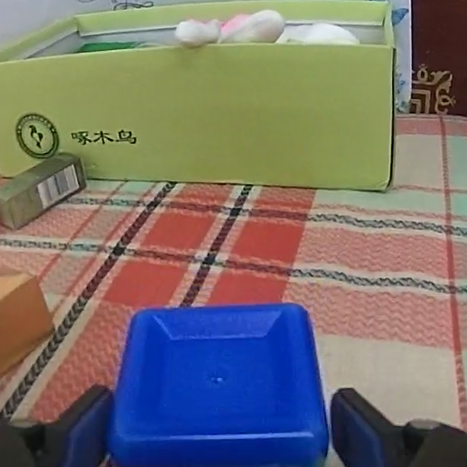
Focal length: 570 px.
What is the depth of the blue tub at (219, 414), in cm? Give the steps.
Physical span ≈ 4.6 cm
Edge pixels: (108, 430), (327, 423)
Span in the image = √((327 − 108)² + (430 − 423)²) = 219 px
Depth = focal length × physical span / span in the image = 570 × 4.6 / 219 = 12.0 cm
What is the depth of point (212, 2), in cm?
42.5
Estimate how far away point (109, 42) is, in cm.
46.1
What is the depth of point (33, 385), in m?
0.218
